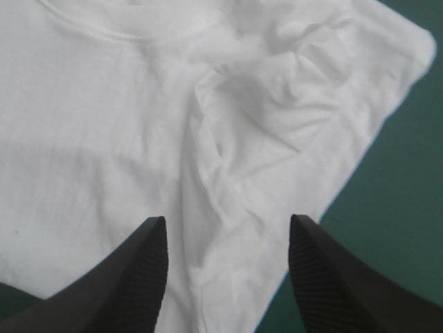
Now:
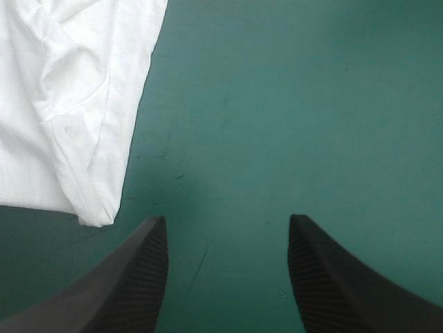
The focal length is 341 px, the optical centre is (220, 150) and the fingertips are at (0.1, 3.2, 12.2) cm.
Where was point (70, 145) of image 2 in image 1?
[212, 314]
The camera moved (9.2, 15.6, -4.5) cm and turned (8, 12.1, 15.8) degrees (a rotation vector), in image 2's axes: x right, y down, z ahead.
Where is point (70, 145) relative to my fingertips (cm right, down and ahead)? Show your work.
In image 1: (212, 314)
Lens distortion: small
Corrected for the turn = (212, 314) rotated by (-8, -12.1, -15.8) degrees = (193, 386)
Shift in y = 386 − 145 = 241 px
Pixels from centre = 386 − 150 = 236 px
Depth = (focal length × move down − pixels from centre × move ahead) ÷ shift = (341 × 15.6 − 236 × (-4.5)) ÷ 241 = (5319.6 − (-1062)) ÷ 241 = 6381.6 ÷ 241 = 26.5 cm
Right of the camera ≈ -11.5 cm
Down from the camera ≈ -0.4 cm
From the fingertips = (right, down, depth) − fingertips = (-11.5, -0.4, 26.5) − (0.1, 3.2, 12.2) = (-11.6, -3.6, 14.3) cm
Between the fingers? no
